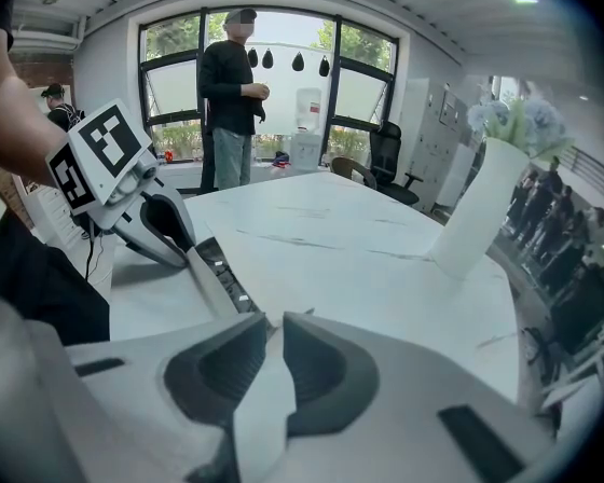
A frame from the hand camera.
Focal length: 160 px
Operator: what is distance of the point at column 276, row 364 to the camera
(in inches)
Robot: 4.9
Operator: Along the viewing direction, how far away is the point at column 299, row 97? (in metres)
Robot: 1.371
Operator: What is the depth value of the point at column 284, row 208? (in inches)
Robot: 13.4
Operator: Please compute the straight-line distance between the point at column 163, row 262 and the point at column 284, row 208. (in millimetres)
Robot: 247
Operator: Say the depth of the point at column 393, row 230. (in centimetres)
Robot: 33.8
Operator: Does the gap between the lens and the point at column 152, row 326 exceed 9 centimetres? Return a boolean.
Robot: true
